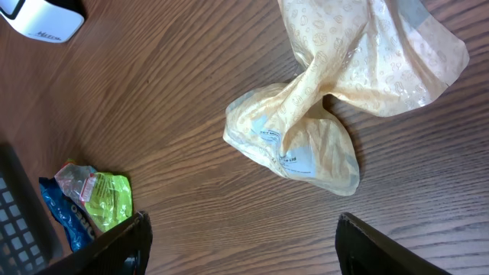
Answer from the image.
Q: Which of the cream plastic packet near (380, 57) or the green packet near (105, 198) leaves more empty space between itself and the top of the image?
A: the green packet
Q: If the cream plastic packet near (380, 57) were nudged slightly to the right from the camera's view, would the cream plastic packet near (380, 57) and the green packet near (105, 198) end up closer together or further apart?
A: further apart
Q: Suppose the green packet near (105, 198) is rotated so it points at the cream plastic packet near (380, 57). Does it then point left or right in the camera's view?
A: right
